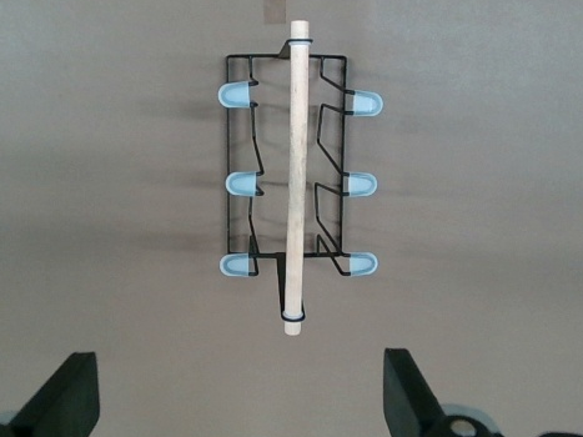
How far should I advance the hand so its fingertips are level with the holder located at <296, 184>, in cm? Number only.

20.9

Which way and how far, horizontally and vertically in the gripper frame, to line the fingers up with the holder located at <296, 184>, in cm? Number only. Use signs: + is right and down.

[2.7, -3.8]

